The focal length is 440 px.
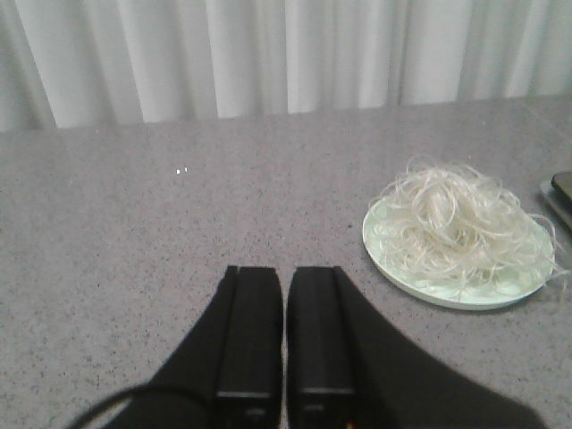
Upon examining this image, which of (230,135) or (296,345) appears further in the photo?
(230,135)

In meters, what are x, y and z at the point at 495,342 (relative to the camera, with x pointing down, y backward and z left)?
(0.124, -0.370, -0.175)

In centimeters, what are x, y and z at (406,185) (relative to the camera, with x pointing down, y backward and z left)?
(-0.9, -42.9, -11.7)

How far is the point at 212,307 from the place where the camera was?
0.307ft

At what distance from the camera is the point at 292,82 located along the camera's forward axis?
29.89 inches

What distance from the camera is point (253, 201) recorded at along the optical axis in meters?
0.56

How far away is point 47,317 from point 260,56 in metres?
0.51

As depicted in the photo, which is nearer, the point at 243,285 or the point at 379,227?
the point at 243,285

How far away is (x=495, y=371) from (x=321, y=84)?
55.0cm

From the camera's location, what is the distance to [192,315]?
41.4cm

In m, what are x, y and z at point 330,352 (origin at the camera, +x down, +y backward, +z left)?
(0.030, -0.083, -0.008)

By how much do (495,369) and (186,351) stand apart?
1.132ft

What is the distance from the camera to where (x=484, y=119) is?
72.0 centimetres

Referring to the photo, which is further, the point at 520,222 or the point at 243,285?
the point at 520,222

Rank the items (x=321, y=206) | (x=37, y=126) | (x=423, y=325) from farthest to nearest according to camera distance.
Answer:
1. (x=37, y=126)
2. (x=321, y=206)
3. (x=423, y=325)

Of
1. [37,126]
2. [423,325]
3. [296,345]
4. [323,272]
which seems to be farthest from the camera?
[37,126]

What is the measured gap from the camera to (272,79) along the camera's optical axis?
0.77m

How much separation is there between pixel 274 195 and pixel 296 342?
48.6 centimetres

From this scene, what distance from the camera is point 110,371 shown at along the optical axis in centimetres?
37.0

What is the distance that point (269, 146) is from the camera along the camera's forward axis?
686 millimetres

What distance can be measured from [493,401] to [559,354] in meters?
0.36

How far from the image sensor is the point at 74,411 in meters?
0.34
